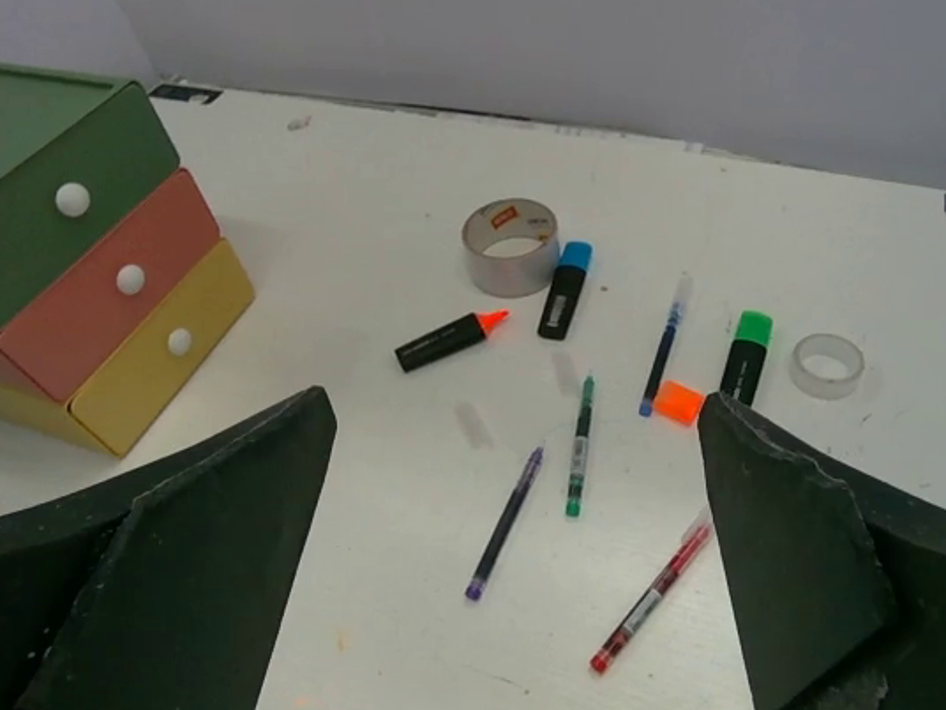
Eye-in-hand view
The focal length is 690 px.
Would the hand remain short of the orange cap seen at x=678, y=403 following a 0.5 meters forward move along its axis? (Y/N)
N

Is the orange cap seen at x=678, y=403 to the gripper's left or to its right?
right

right shift needed to reach the white knob seen at x=71, y=196? (Y/N)
N

find the forward offset of the white knob seen at x=71, y=196 from the fingertips along the gripper's axis
In m, please. Number only.
0.262

